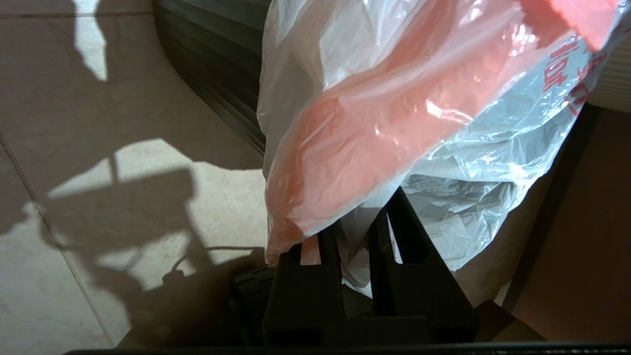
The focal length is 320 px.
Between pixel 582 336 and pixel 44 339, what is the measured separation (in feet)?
4.329

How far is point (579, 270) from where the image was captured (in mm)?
936

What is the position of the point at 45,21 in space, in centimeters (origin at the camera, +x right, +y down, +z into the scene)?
(-23.1, -13.7, 27.4)

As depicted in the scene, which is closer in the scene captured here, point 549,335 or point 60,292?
point 60,292

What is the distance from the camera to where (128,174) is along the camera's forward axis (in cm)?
35.9

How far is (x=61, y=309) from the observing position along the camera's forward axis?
383 millimetres

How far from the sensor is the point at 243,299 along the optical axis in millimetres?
417

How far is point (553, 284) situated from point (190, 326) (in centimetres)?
109.2

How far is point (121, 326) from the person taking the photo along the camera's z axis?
17.10 inches

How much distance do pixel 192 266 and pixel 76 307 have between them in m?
0.139

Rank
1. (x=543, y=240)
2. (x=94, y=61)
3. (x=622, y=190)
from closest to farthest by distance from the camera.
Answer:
1. (x=94, y=61)
2. (x=622, y=190)
3. (x=543, y=240)

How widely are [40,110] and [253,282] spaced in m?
0.305

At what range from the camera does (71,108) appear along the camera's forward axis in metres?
0.307

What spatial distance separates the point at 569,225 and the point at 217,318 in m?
1.007

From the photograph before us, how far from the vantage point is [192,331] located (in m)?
0.501

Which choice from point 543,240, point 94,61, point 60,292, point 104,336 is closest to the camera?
point 94,61

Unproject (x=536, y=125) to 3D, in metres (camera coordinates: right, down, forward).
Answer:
(0.144, -0.036, 0.206)

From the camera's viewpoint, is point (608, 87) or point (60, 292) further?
point (608, 87)

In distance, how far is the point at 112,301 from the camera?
41.3 centimetres

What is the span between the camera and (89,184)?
0.343 meters

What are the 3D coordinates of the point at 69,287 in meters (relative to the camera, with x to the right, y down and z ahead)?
(-0.291, 0.125, 0.377)

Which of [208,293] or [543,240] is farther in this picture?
[543,240]

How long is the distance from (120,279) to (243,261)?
164 mm
